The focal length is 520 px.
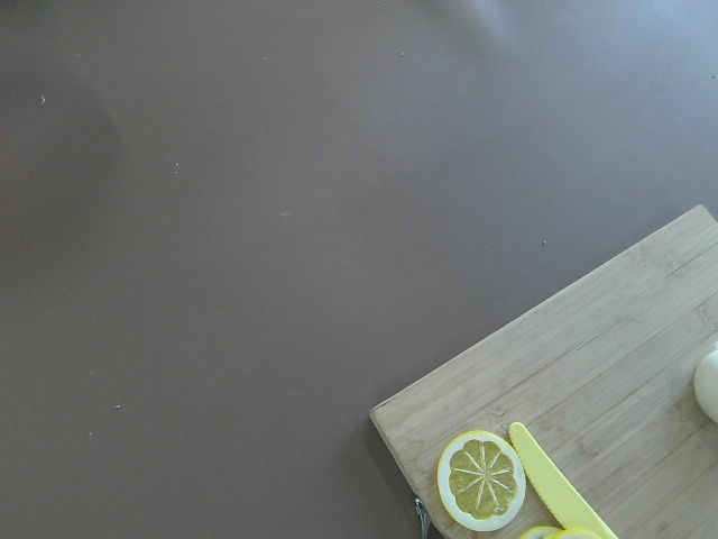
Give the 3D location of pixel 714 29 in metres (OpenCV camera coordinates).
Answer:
(0.371, -0.254, 0.542)

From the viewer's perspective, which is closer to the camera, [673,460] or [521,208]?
[673,460]

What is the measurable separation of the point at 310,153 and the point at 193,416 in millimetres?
219

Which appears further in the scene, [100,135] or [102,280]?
[100,135]

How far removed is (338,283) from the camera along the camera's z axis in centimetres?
38.8

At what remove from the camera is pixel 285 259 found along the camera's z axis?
390 mm

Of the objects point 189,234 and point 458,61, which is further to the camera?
point 458,61

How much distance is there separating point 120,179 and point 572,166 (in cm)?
37.2

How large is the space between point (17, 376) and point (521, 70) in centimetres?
47.6

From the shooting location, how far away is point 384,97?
17.94 inches

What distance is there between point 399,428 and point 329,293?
108mm

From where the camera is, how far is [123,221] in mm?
384

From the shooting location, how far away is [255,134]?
0.43 meters

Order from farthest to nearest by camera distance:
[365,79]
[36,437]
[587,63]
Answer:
[587,63], [365,79], [36,437]

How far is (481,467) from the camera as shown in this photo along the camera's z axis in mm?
333

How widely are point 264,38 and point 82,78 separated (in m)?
0.15

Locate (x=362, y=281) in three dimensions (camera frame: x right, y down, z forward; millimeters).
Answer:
(3, 6, 391)

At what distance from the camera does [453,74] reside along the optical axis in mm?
474

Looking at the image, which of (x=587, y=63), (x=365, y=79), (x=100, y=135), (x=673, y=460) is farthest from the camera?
(x=587, y=63)

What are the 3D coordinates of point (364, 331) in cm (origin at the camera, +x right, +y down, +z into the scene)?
(0.3, 4.3, 37.7)

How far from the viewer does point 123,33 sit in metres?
0.45

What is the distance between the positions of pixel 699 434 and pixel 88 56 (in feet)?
1.81

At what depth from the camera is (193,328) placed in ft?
1.19
